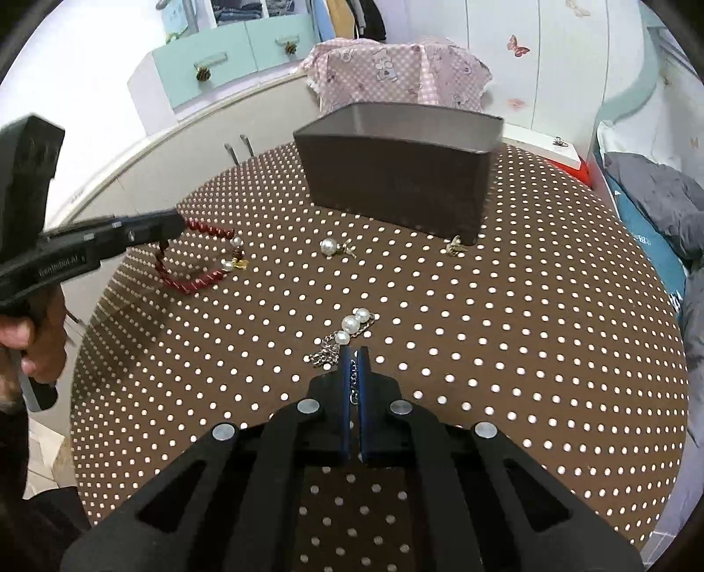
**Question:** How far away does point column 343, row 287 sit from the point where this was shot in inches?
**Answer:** around 6.5 inches

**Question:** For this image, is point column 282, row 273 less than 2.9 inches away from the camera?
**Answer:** no

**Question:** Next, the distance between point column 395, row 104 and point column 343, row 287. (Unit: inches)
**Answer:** around 6.9 inches

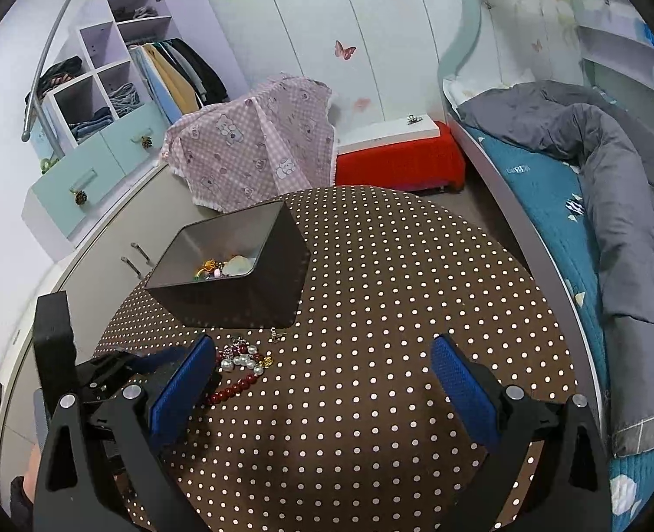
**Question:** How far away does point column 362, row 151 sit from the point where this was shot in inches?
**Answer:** around 50.5 inches

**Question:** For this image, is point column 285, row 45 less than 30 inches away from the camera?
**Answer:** no

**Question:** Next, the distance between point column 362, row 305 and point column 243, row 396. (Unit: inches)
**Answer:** around 4.8 inches

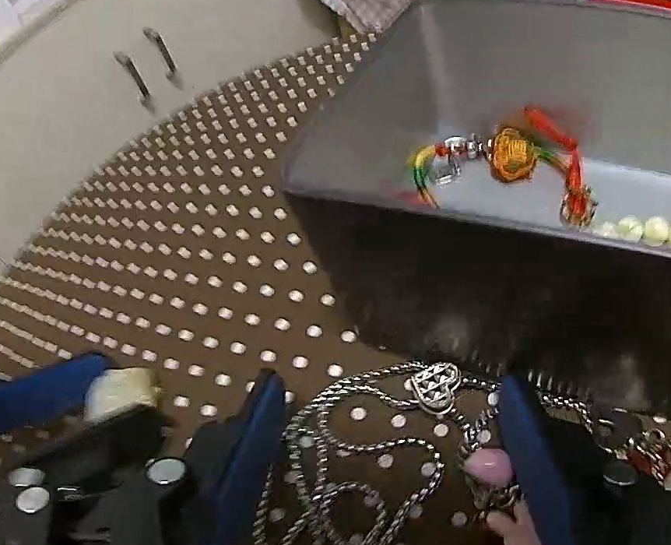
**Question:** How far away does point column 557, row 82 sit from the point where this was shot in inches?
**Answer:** around 5.7 inches

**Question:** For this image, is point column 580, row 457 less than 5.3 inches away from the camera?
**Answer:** yes

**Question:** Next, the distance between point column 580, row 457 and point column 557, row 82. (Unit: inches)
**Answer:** around 5.0 inches

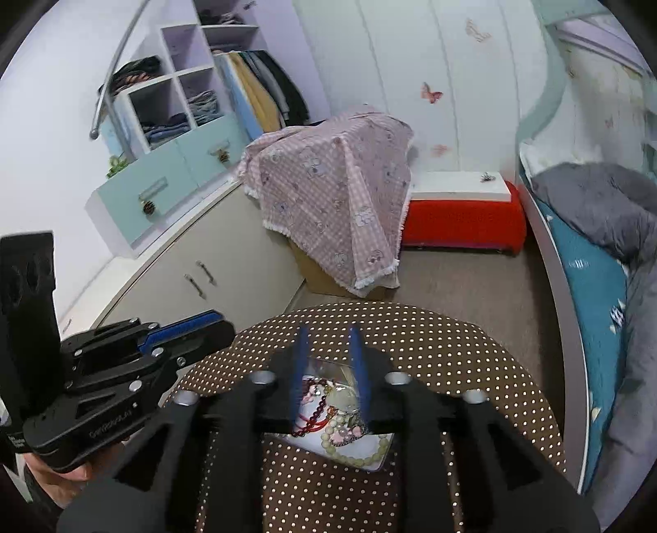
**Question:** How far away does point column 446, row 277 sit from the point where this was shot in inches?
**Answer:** around 49.2 inches

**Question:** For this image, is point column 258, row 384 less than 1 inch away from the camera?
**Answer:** no

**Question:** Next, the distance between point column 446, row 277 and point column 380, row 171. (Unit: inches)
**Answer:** around 25.9 inches

